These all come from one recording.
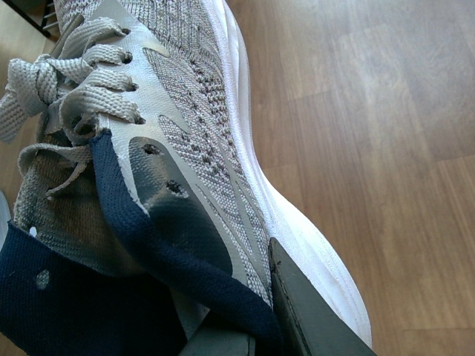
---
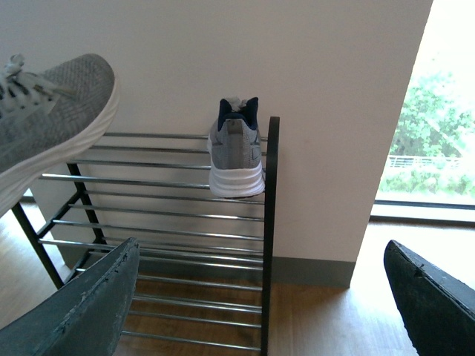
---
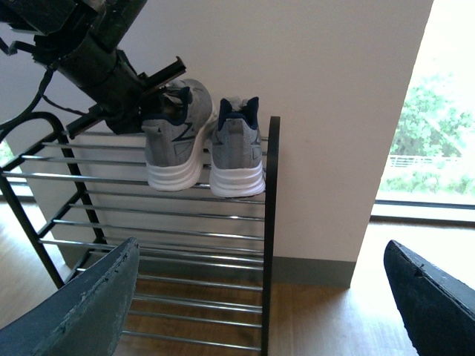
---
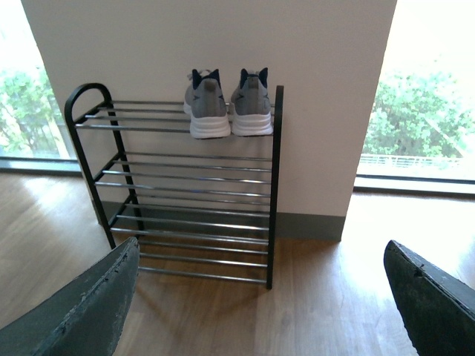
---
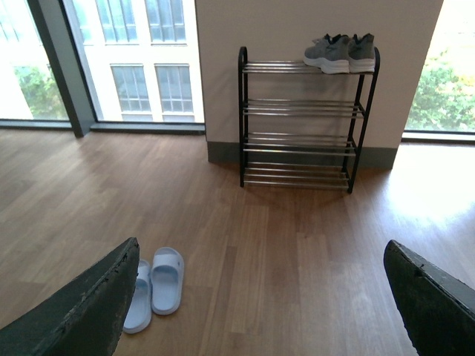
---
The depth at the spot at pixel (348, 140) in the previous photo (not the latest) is 73.2 cm.
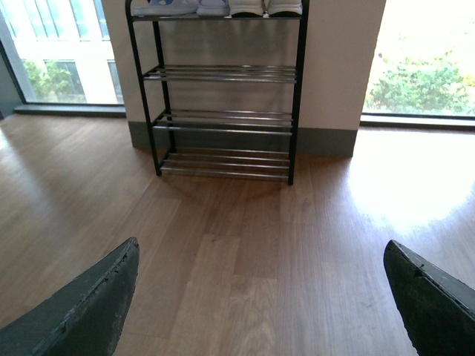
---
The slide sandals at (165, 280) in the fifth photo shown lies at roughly 85.8 cm from the camera.
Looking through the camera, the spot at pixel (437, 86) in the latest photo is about 126.8 cm away.
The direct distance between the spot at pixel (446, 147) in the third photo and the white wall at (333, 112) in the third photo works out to 79.0 cm.
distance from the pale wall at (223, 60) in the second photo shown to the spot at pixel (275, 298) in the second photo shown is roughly 67.4 cm
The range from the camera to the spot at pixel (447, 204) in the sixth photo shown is 92.4 cm.
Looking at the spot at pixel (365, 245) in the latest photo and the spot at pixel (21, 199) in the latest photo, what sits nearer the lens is the spot at pixel (365, 245) in the latest photo.
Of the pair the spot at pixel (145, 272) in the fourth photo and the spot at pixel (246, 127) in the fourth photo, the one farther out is the spot at pixel (145, 272) in the fourth photo.
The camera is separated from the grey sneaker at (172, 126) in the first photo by 8.4 cm.
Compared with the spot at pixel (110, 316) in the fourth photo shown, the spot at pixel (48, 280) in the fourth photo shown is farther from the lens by 86.2 cm.
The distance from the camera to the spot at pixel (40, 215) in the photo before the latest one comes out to 111.4 cm.
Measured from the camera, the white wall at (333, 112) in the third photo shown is 58.5 cm away.
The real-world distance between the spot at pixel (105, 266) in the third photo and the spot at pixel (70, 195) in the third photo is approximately 83.9 cm.
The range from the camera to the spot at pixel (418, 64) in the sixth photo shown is 123.9 cm.
